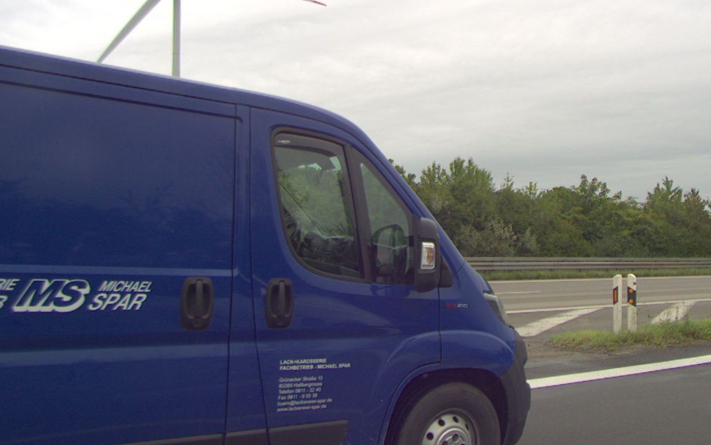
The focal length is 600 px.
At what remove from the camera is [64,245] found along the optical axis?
241cm

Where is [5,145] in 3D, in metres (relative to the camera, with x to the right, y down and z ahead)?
(-1.37, -0.29, 2.47)

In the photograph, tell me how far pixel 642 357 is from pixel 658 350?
1.25 ft

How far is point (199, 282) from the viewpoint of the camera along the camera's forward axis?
8.97 feet

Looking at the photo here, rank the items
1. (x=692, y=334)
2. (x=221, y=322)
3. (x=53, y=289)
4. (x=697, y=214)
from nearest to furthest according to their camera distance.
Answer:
(x=53, y=289), (x=221, y=322), (x=692, y=334), (x=697, y=214)

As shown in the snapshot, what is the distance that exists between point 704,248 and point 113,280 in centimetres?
4211

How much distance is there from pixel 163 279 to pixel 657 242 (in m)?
37.1

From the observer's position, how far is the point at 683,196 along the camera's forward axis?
1633 inches

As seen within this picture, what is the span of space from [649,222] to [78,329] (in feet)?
123

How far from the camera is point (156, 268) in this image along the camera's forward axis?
2628 millimetres

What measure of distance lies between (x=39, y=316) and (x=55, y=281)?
0.17 metres

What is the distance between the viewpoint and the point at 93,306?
251 cm

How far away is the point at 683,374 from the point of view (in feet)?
22.0

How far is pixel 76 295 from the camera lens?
95.9 inches

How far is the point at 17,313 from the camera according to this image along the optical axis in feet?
7.68

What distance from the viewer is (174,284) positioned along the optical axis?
2.74 meters

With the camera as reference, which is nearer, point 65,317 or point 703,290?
point 65,317

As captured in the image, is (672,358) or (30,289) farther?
(672,358)

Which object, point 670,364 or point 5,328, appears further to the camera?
point 670,364

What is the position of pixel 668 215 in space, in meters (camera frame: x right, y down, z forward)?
(20.49, -0.45, 37.78)

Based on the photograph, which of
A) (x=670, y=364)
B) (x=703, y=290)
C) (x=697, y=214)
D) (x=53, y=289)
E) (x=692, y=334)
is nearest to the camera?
(x=53, y=289)

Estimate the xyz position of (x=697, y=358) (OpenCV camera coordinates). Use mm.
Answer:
(4604, 1760, 7691)

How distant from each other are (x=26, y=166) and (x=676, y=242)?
3936 cm
